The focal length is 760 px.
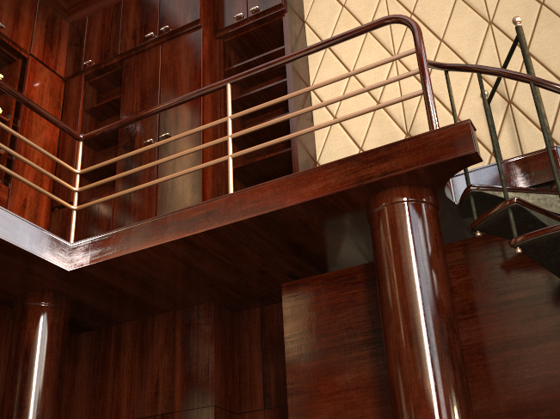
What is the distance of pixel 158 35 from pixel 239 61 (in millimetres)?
612

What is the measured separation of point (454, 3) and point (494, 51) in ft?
1.63

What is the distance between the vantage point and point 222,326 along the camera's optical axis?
4505mm

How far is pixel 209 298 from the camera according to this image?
4.46m

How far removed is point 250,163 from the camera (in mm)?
4808

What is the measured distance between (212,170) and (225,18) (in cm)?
123

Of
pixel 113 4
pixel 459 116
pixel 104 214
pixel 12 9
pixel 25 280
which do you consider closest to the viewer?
pixel 25 280

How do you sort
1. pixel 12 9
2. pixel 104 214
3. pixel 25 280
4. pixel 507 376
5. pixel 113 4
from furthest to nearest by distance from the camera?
pixel 113 4 > pixel 12 9 > pixel 104 214 > pixel 25 280 > pixel 507 376

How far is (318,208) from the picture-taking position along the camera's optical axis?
3517 mm

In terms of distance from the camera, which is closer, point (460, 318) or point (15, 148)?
point (460, 318)

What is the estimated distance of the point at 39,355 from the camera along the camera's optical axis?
410cm

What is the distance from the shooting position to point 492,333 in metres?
3.32

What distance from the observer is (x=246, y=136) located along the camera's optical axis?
5.01 metres

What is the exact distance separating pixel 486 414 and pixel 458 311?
453 millimetres

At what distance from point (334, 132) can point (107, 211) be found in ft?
5.13

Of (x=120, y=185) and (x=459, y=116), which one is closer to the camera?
(x=459, y=116)

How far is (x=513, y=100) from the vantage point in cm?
435

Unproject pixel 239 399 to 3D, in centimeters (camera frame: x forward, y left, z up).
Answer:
(442, 23, -110)

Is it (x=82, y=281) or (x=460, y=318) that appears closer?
(x=460, y=318)

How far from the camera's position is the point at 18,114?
5567 mm

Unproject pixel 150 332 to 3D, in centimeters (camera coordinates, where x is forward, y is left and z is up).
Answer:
(462, 79, -75)

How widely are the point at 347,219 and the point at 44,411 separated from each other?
190 centimetres

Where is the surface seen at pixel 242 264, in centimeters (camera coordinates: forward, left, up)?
(404, 20, -29)
